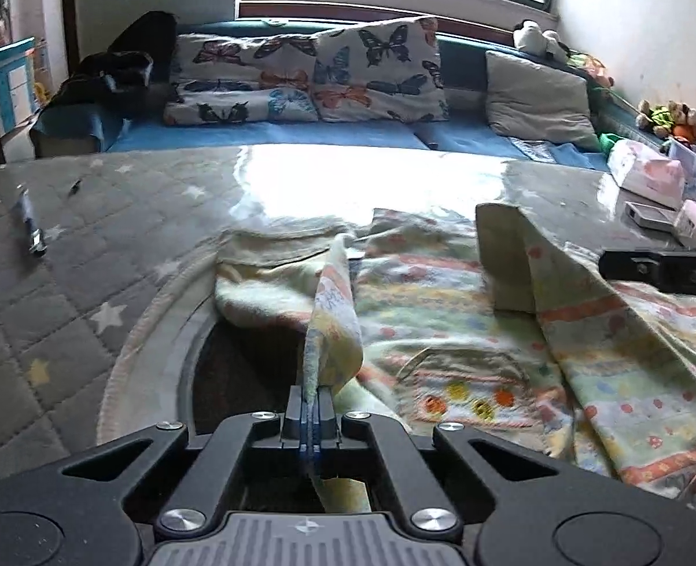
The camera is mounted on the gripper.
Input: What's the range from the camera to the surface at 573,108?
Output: 70.9 in.
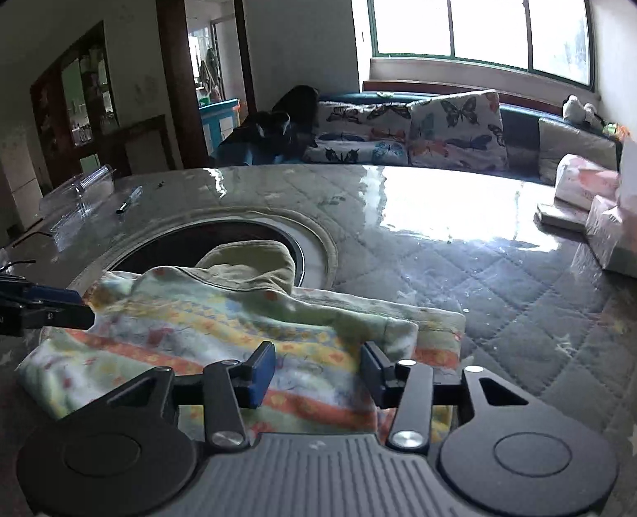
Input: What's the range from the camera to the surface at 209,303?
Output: 8.2 in.
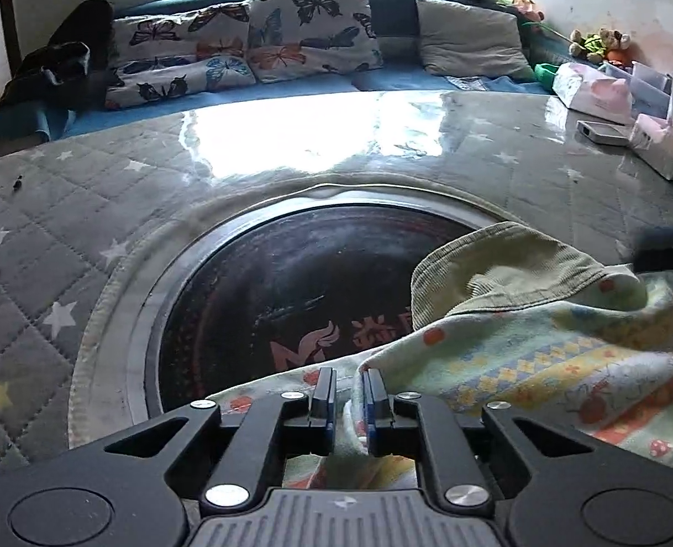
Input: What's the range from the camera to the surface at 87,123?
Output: 47.7 in.
